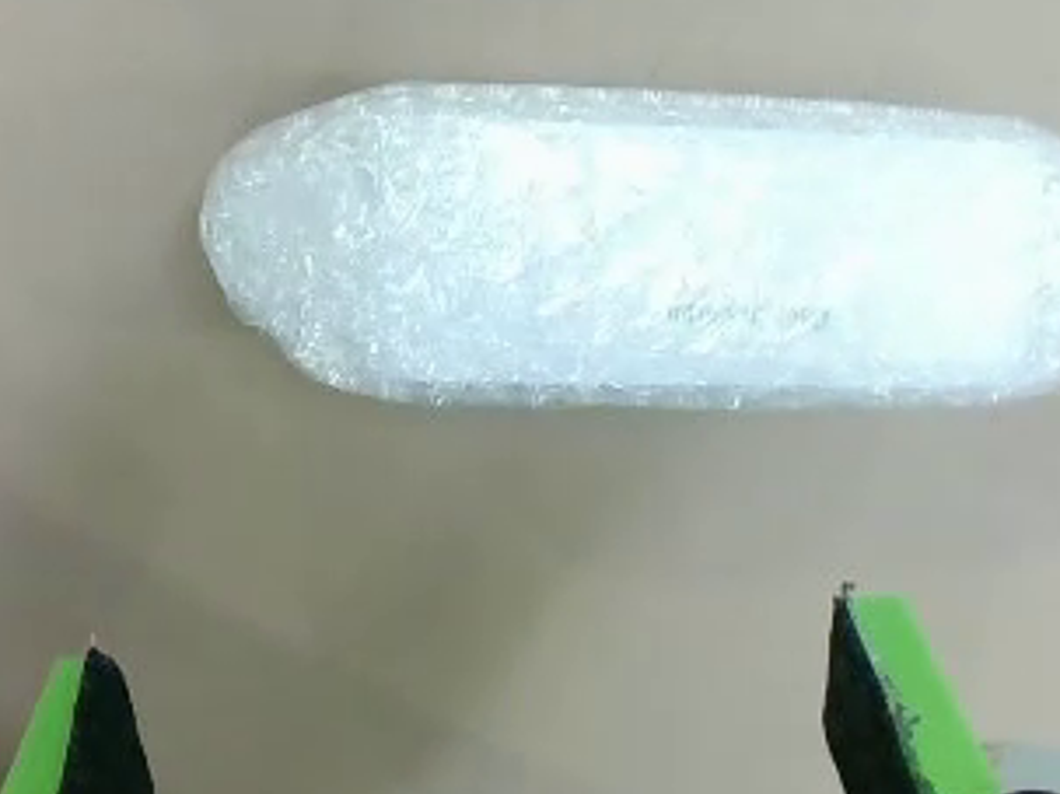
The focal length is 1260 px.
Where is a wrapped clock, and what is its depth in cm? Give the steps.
Position in the image: (666, 250)
Edge pixels: (661, 407), (666, 93)
Apparent size = sqrt((666 - 661)^2 + (407 - 93)^2) = 314 px
True size: about 5.6 cm
Depth = focal length * true size / apparent size = 1260 * 5.6 / 314 = 22.5 cm
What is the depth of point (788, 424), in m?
0.302
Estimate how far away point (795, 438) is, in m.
0.303
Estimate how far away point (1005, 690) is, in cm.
31.9
